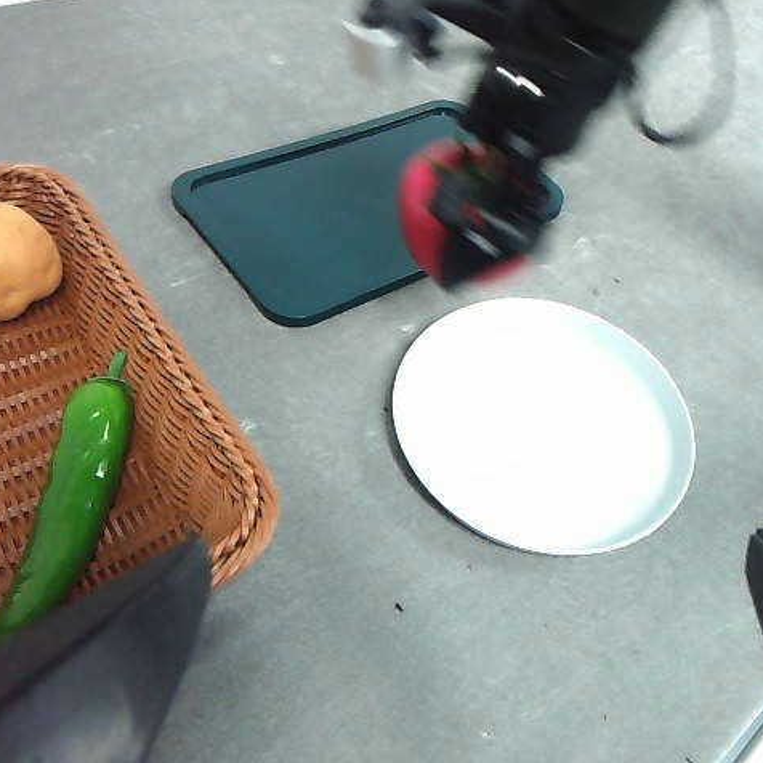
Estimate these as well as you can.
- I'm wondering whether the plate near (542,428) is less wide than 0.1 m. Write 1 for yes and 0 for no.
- 0
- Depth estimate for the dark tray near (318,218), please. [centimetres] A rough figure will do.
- 53 cm or so.
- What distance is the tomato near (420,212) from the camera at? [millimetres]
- It's roughly 414 mm from the lens.
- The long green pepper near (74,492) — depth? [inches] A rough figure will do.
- The depth is 13 in.
